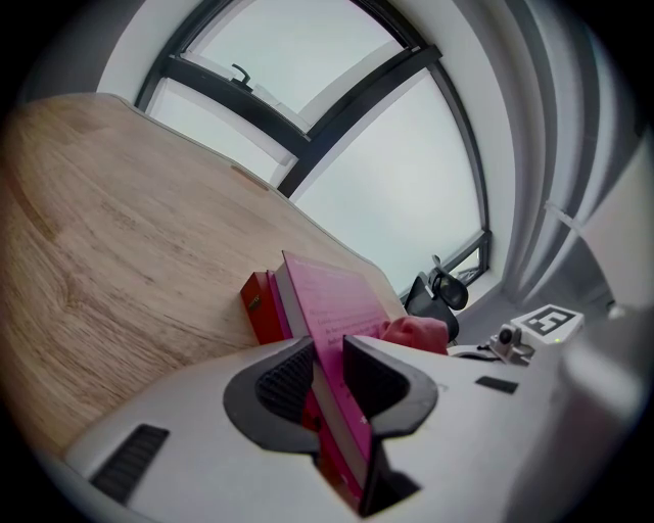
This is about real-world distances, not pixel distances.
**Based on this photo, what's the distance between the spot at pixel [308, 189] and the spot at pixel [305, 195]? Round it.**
The real-world distance between the spot at pixel [308, 189] and the spot at pixel [305, 195] is approximately 4 centimetres.

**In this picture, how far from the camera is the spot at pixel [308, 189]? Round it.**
The distance between the lens and the spot at pixel [308, 189] is 81 centimetres.

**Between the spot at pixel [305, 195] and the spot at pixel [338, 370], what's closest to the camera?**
The nearer to the camera, of the spot at pixel [305, 195] and the spot at pixel [338, 370], is the spot at pixel [338, 370].

